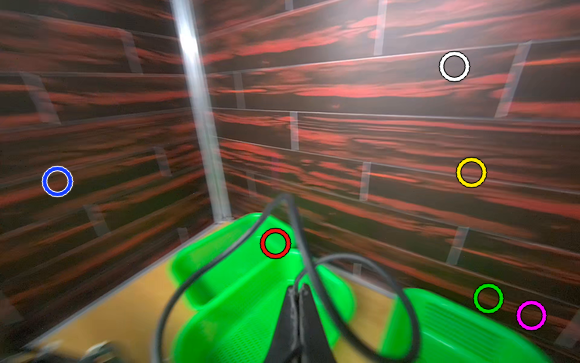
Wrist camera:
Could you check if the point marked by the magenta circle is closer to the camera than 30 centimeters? No.
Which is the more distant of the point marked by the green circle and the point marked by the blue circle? The point marked by the blue circle.
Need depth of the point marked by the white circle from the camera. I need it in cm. About 37.9 centimeters.
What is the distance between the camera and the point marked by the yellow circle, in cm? About 41.6 centimeters.
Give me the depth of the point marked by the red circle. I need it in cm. About 81.7 centimeters.
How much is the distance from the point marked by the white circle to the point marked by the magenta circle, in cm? About 52.1 centimeters.
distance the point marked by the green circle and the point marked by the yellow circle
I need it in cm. About 29.7 centimeters.
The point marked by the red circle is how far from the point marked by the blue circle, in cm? About 67.8 centimeters.
